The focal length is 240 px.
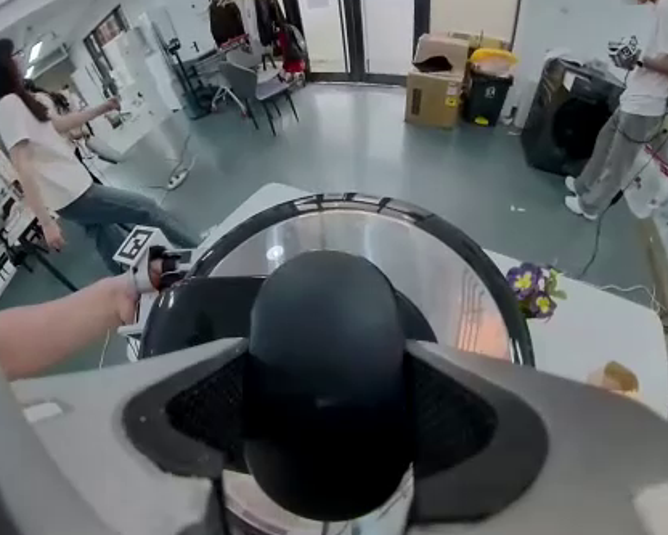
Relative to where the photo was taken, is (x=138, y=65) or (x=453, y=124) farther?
(x=138, y=65)

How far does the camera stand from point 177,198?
197.8 centimetres

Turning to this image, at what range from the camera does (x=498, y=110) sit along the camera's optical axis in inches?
68.30

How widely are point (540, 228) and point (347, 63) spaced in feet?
9.30

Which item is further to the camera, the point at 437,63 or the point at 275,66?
the point at 275,66

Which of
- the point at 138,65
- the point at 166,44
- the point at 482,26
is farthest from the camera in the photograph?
the point at 138,65

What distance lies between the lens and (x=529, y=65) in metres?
1.45

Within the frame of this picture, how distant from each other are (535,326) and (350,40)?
3.30 meters

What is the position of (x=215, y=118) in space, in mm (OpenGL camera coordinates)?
(-1616, 1989, -2690)

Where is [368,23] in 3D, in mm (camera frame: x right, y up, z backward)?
(432, 2714, -1906)

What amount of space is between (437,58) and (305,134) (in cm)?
148.3

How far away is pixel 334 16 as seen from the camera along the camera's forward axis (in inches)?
76.18

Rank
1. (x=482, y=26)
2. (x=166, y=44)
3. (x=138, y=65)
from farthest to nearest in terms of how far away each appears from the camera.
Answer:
(x=138, y=65), (x=166, y=44), (x=482, y=26)

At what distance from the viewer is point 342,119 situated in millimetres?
2211

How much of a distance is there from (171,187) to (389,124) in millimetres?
2266

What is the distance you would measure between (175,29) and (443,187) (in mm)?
4627

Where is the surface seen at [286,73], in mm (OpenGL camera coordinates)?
(-583, 2398, -2398)

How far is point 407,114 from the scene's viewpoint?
199.5 cm

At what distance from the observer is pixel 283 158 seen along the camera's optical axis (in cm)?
202.6

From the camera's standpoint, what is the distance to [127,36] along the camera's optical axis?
7.205 feet

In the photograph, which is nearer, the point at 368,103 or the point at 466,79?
the point at 466,79

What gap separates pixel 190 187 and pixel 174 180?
0.832 ft

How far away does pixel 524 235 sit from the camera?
1372 millimetres
